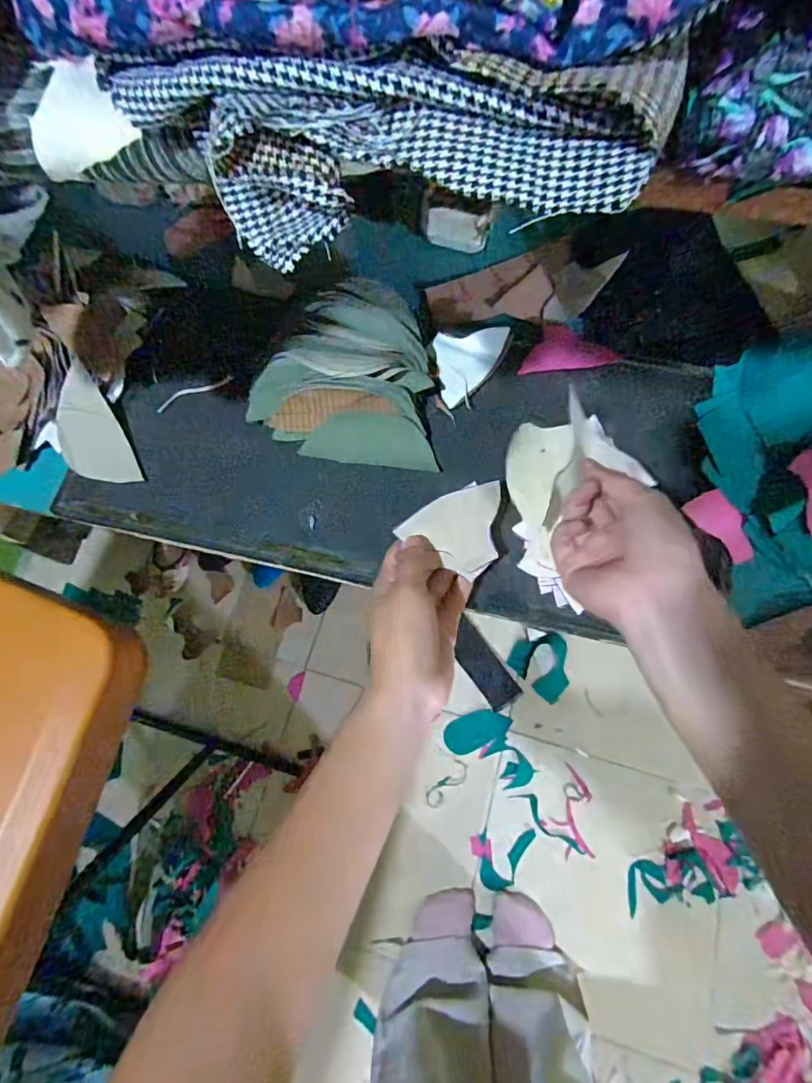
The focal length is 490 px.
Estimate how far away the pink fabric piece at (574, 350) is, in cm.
42.7
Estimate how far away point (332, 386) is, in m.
0.355
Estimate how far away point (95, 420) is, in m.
0.387
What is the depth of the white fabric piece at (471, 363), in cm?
41.6
